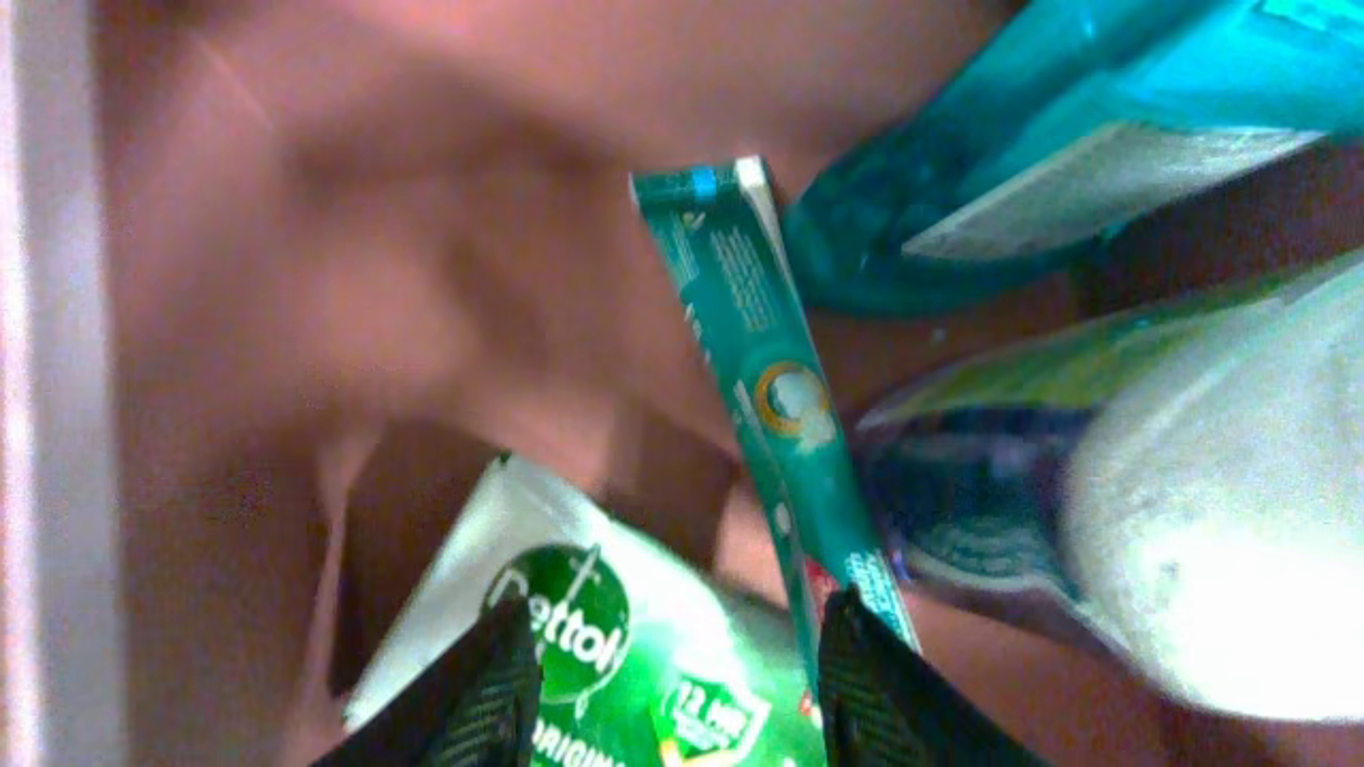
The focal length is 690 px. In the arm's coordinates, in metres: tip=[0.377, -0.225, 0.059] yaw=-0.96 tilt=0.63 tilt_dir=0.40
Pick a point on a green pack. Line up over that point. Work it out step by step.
Green pack: pixel (670, 659)
Going straight down, the gripper lands at: (649, 594)
Gap right in the image ≈ 0.004 m
Gap up in the image ≈ -0.011 m
Image right, in the arm's axes = (cos(yaw), sin(yaw)) = (cos(-0.96), sin(-0.96)) = (0.574, -0.819)
Image up, in the arm's axes = (-sin(yaw), cos(yaw)) = (0.819, 0.574)
Move = gap right × image right + gap up × image up = 0.004 × (0.574, -0.819) + (-0.011) × (0.819, 0.574) = (-0.007, -0.010) m
New position = tip + move = (0.377, -0.225) + (-0.007, -0.010) = (0.370, -0.235) m
Distance to move = √((-0.007)² + (-0.010)²) = 0.012 m
Already lined up (within 0.02 m)? 0.012 < 0.02, so yes
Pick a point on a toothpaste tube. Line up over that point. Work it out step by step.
Toothpaste tube: pixel (708, 209)
Going straight down, the gripper lands at: (649, 594)
Gap right in the image ≈ 0.014 m
Gap up in the image ≈ 0.085 m
Image right, in the arm's axes = (cos(yaw), sin(yaw)) = (cos(-0.96), sin(-0.96)) = (0.574, -0.819)
Image up, in the arm's axes = (-sin(yaw), cos(yaw)) = (0.819, 0.574)
Move = gap right × image right + gap up × image up = 0.014 × (0.574, -0.819) + 0.085 × (0.819, 0.574) = (0.078, 0.037) m
New position = tip + move = (0.377, -0.225) + (0.078, 0.037) = (0.455, -0.188) m
Distance to move = √(0.078² + 0.037²) = 0.086 m
Already lined up (within 0.02 m)? 0.086 ≥ 0.02, so no
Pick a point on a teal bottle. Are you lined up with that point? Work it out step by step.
Teal bottle: pixel (1130, 99)
Going straight down, the gripper lands at: (649, 594)
Gap right in the image ≈ 0.046 m
Gap up in the image ≈ 0.063 m
Image right, in the arm's axes = (cos(yaw), sin(yaw)) = (cos(-0.96), sin(-0.96)) = (0.574, -0.819)
Image up, in the arm's axes = (-sin(yaw), cos(yaw)) = (0.819, 0.574)
Move = gap right × image right + gap up × image up = 0.046 × (0.574, -0.819) + 0.063 × (0.819, 0.574) = (0.078, -0.002) m
New position = tip + move = (0.377, -0.225) + (0.078, -0.002) = (0.455, -0.227) m
Distance to move = √(0.078² + (-0.002)²) = 0.078 m
Lined up (within 0.02 m)? 0.078 ≥ 0.02, so no
